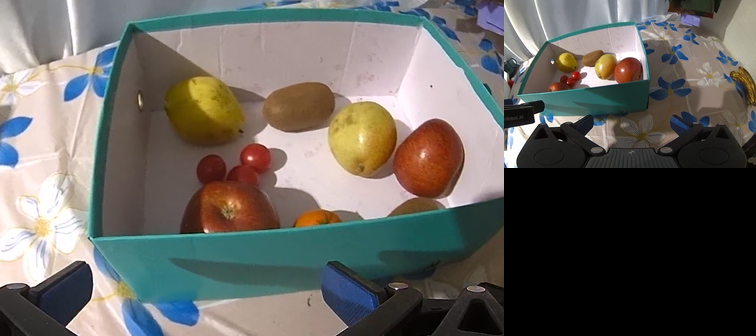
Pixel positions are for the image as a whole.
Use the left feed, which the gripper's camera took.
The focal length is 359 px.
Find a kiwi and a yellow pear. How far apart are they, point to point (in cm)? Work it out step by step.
Kiwi: pixel (298, 107), depth ≈ 31.4 cm
Yellow pear: pixel (203, 110), depth ≈ 30.0 cm
Offset across the image ≈ 8.7 cm
Depth offset = 31.4 − 30.0 = 1.4 cm
Total distance = √(offset across the image² + depth offset²) = √(8.7² + 1.4²) = 8.8 cm
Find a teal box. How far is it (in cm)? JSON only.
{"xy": [300, 254], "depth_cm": 18.5}
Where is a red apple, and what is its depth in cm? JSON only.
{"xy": [229, 209], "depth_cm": 23.2}
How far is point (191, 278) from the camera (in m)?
0.208
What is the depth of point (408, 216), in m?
0.160
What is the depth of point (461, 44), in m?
0.432
